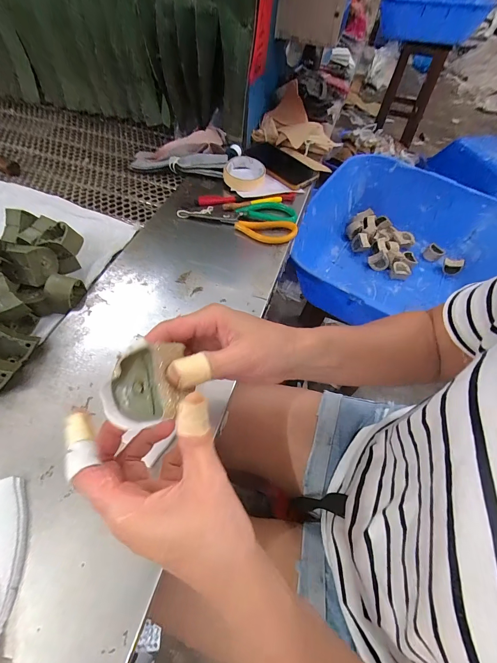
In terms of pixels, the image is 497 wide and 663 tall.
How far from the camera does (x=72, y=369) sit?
0.34 meters

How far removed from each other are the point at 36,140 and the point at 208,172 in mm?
408

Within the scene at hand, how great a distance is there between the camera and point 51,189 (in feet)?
1.78

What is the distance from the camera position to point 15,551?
23.9 centimetres

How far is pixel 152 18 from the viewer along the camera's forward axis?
483 mm

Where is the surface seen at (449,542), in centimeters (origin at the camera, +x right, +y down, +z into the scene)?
(10.7, 11.2, 15.7)

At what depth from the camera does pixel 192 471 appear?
165 mm

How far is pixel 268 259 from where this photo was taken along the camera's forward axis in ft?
1.53

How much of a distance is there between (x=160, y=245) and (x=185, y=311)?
0.14 meters

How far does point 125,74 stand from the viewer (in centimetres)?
57.2

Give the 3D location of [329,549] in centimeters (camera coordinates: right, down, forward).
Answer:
(8.7, 23.4, 31.6)

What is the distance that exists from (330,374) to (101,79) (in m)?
0.73

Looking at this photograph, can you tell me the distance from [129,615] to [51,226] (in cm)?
43.1

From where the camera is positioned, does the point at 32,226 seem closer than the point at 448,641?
No

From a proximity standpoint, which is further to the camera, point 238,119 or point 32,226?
point 238,119

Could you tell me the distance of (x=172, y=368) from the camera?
0.612 ft

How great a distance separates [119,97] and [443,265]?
2.998 ft

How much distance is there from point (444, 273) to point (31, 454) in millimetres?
1012

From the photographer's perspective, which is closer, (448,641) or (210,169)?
(448,641)

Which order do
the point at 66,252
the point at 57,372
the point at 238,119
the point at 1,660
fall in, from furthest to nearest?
the point at 238,119, the point at 66,252, the point at 57,372, the point at 1,660

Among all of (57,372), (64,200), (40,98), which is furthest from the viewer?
(40,98)

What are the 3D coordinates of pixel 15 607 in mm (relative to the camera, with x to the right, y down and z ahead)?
(-177, 211, 225)

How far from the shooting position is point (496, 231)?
83.5 cm
